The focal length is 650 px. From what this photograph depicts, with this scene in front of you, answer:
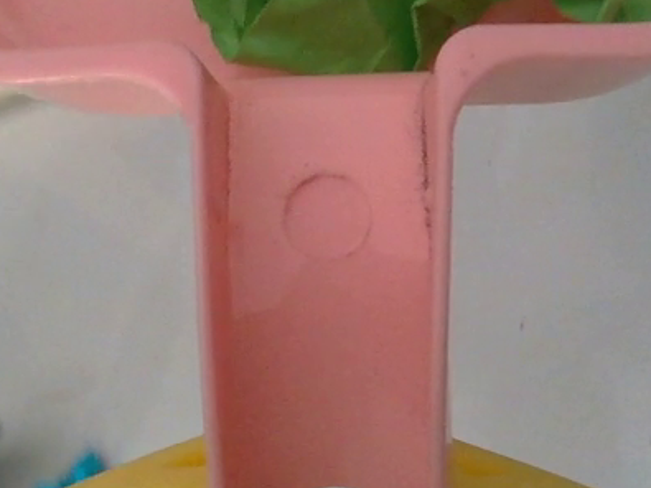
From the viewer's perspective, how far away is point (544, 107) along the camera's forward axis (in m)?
0.436

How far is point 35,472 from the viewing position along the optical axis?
454mm

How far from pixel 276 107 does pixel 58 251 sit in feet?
1.686

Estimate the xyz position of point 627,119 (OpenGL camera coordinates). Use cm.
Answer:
(19.4, 8.0, -41.2)

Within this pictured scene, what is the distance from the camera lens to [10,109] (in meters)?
0.639

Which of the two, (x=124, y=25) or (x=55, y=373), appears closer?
(x=124, y=25)

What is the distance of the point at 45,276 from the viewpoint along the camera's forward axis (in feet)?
1.738

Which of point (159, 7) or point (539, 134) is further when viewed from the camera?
point (539, 134)

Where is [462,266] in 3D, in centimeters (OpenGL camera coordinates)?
(8.7, -1.4, -41.0)

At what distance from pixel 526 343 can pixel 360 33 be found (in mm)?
311

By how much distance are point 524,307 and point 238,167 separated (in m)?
0.344

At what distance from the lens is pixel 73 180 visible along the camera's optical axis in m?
0.565

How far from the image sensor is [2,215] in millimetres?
578

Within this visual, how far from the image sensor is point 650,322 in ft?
1.174

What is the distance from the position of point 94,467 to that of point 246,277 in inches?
16.37

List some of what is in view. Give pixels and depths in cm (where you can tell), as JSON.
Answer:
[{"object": "cyan scrap", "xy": [73, 473]}, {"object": "pink dustpan", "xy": [320, 299], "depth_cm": 6.9}]

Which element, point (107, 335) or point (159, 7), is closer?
point (159, 7)

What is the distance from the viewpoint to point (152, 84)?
0.062 m
